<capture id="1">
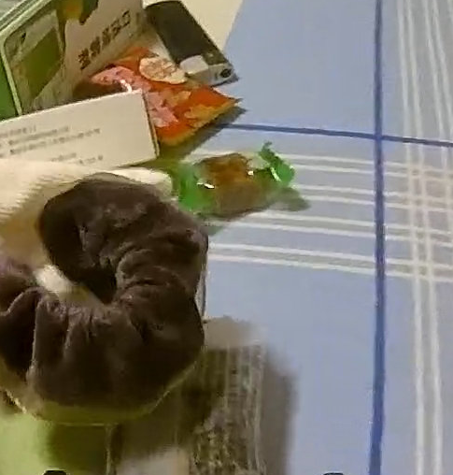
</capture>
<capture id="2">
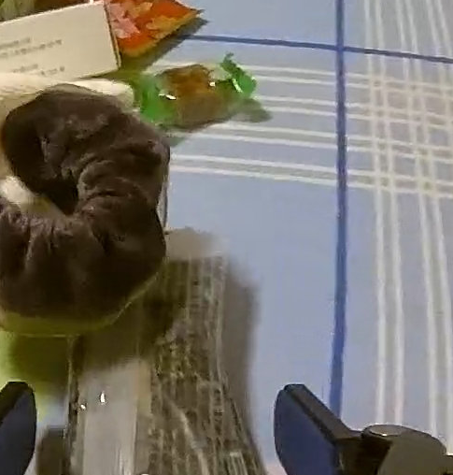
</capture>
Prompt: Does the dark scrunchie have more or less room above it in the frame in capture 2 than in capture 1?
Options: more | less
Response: less

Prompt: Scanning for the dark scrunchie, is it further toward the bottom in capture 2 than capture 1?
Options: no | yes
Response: no

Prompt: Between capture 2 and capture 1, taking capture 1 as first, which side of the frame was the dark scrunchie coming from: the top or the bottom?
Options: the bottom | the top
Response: the bottom

